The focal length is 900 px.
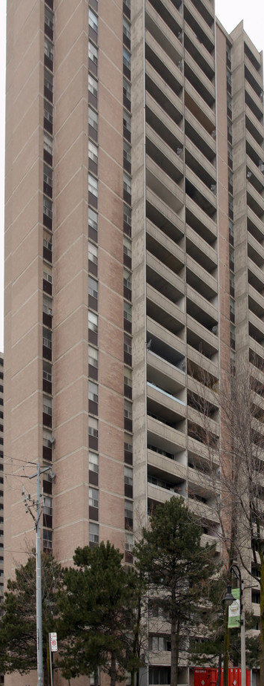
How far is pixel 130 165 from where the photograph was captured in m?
60.2

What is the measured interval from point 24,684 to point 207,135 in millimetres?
40930

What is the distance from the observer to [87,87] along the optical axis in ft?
188

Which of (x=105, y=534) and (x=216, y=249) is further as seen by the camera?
(x=216, y=249)

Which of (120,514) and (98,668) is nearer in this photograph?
(98,668)

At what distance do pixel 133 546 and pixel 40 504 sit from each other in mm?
4400

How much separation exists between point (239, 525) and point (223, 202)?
4603 centimetres

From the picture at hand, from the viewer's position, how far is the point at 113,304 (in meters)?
56.4

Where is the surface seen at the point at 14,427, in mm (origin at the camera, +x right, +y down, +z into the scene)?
(-7601, 5372, 60034)

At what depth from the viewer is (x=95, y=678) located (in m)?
41.7

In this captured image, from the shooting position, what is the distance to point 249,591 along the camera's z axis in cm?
7074

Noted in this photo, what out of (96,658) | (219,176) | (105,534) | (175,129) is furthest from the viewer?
(219,176)

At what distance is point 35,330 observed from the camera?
2275 inches

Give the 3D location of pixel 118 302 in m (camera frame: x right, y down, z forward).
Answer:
(-0.86, -2.56, 56.82)

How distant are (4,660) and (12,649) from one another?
57 cm

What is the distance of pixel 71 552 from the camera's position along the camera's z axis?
2099 inches

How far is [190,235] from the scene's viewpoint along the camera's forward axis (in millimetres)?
65291

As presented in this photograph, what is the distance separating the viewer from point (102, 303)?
55678 millimetres

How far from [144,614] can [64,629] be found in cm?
517

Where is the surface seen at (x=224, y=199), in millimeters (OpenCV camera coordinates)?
(8003, -12433, 77443)

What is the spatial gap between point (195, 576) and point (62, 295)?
24.3 metres

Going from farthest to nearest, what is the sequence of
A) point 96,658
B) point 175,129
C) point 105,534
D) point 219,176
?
point 219,176 → point 175,129 → point 105,534 → point 96,658
